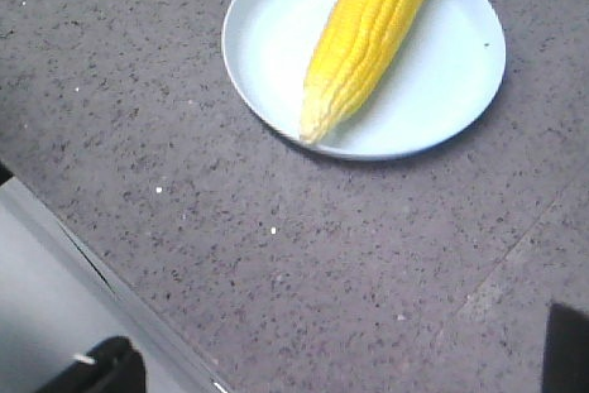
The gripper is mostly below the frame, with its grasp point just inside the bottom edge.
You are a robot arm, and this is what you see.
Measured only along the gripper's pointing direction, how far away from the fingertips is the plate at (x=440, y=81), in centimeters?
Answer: 32.0 centimeters forward.
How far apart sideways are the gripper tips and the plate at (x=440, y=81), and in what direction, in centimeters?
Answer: It's 6.3 centimeters right.
